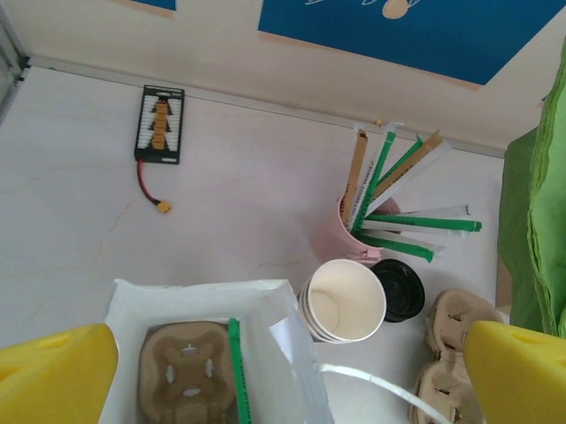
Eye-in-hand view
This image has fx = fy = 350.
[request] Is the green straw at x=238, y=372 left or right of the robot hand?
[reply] Left.
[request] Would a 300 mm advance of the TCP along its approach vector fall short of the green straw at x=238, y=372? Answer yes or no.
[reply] No.
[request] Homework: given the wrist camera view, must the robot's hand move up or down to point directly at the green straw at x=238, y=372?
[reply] Down.
